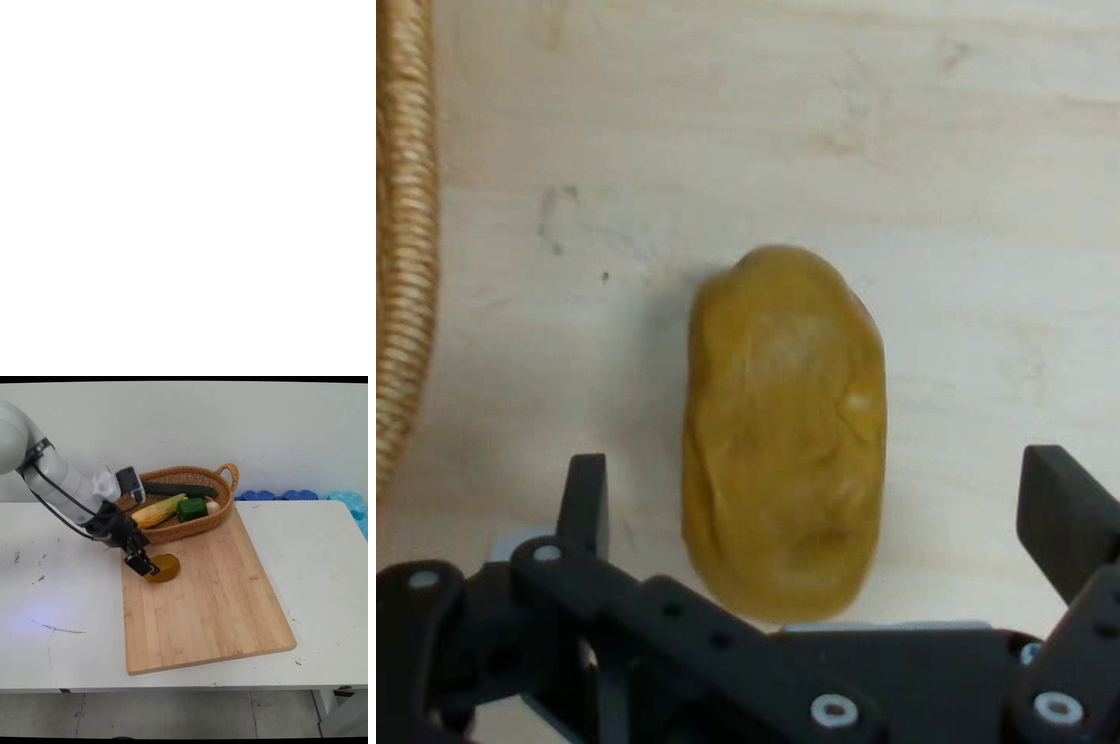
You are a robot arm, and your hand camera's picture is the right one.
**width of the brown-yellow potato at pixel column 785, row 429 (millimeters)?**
48

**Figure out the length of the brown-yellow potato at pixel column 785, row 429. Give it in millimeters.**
92

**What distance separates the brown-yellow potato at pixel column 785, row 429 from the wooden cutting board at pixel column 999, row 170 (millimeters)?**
121

